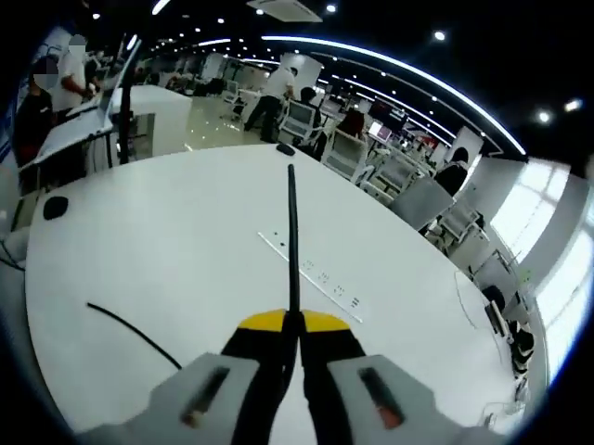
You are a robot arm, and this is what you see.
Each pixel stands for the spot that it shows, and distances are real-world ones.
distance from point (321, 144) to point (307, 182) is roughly 102.4 in
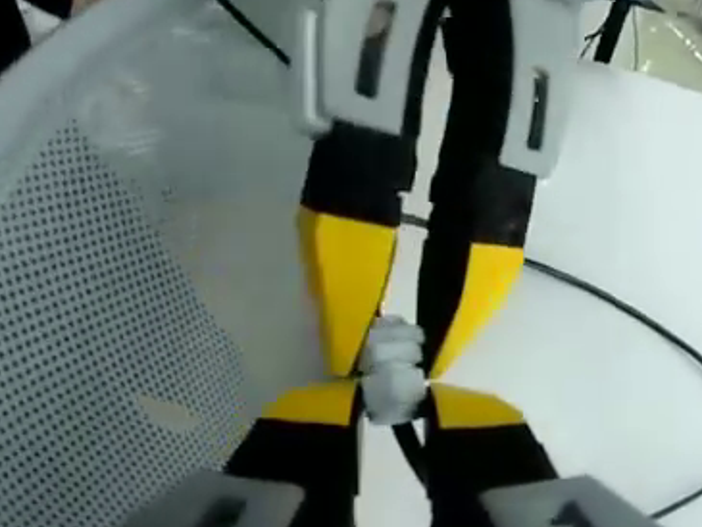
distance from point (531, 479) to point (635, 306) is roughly 11.8 in
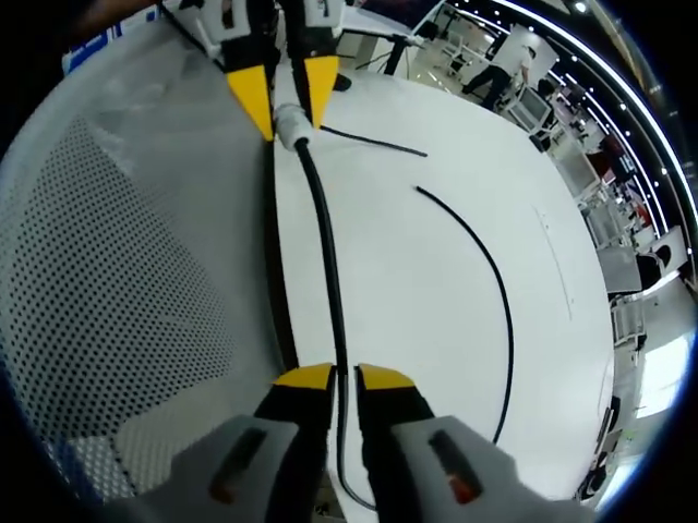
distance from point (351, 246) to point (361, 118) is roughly 10.3 in
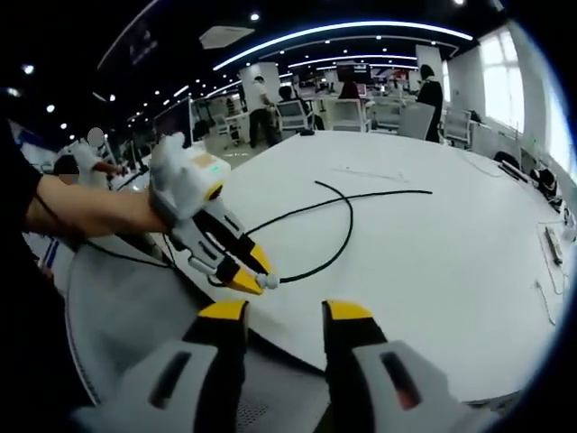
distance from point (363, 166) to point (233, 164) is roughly 124.7 in
